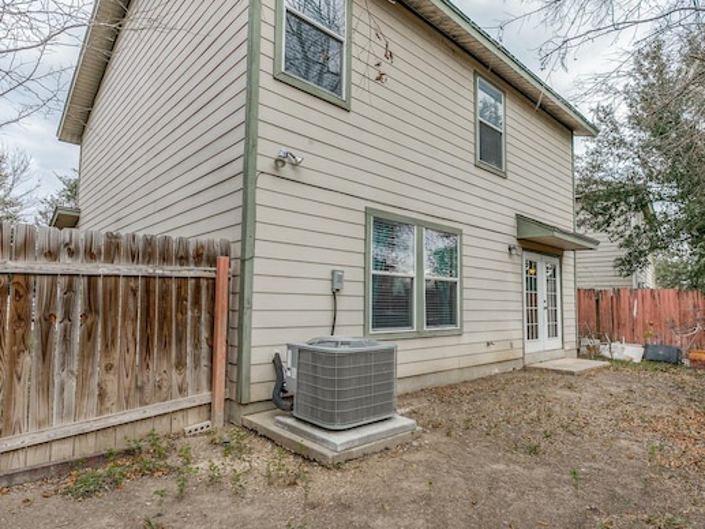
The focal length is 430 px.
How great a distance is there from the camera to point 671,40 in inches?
153

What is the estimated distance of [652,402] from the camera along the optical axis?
5.53m

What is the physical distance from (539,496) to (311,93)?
444 centimetres

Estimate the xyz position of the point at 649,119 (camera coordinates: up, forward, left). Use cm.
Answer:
(140, 406, -288)

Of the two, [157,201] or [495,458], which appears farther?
[157,201]

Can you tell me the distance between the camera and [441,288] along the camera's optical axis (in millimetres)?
6365

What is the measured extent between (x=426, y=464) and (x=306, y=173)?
3.15 metres

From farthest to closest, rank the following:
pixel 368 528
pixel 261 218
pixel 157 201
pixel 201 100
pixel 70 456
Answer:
pixel 157 201, pixel 201 100, pixel 261 218, pixel 70 456, pixel 368 528

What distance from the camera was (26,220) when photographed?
54.6ft

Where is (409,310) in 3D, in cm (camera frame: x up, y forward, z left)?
(-63, 587, -80)

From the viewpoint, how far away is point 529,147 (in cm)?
853

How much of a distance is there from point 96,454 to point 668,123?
756cm

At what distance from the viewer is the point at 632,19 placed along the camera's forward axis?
3510mm

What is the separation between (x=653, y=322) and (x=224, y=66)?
1085 cm

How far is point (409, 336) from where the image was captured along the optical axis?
5.74 m

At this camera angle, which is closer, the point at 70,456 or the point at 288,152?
the point at 70,456

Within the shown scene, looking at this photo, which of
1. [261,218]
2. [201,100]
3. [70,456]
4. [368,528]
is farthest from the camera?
[201,100]

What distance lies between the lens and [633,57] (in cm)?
388

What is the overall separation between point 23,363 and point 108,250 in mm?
1005

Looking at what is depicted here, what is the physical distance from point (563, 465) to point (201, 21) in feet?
20.9

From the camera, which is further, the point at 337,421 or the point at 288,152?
the point at 288,152

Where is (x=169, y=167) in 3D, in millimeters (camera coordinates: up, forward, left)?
(1339, 6053, 2506)

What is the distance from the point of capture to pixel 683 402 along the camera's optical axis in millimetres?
5527
